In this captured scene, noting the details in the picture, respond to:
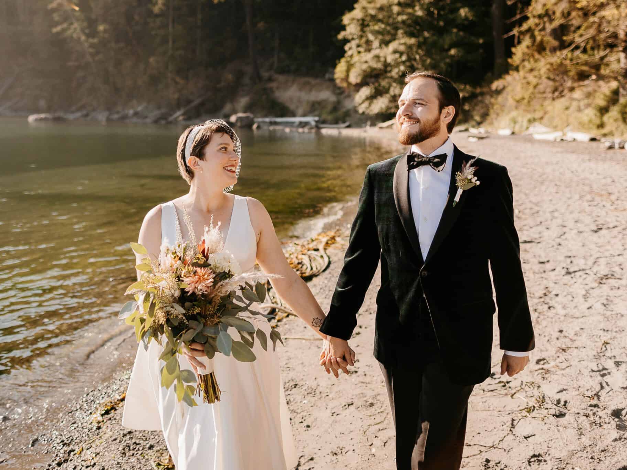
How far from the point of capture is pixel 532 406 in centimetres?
369

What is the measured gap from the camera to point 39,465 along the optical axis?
3.96m

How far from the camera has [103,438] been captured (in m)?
4.06

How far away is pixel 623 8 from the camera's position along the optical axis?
52.3 feet

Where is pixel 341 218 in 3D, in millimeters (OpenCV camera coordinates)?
(644, -380, 11590)

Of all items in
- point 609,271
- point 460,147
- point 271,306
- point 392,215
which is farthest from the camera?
point 460,147

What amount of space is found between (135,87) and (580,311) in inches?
2439

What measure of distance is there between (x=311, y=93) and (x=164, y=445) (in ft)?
142

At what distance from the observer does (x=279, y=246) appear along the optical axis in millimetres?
3083

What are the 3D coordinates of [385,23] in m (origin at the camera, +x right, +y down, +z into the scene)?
(4.37, -12.81, 30.89)

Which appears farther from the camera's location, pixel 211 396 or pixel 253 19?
pixel 253 19

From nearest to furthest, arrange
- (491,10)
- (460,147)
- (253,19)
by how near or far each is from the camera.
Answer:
(460,147) → (491,10) → (253,19)

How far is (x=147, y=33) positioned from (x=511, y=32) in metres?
44.6

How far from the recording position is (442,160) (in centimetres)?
242

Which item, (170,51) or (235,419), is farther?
(170,51)

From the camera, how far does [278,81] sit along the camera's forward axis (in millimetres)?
48021

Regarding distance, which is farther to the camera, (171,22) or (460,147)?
(171,22)

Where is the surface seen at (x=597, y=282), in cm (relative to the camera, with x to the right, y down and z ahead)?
(321, 54, 569)

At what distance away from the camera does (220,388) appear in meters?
2.65

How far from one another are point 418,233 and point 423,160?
1.16 ft

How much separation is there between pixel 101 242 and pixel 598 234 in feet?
29.1

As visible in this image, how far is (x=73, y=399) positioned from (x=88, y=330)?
1651 mm

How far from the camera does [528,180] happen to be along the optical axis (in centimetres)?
1243
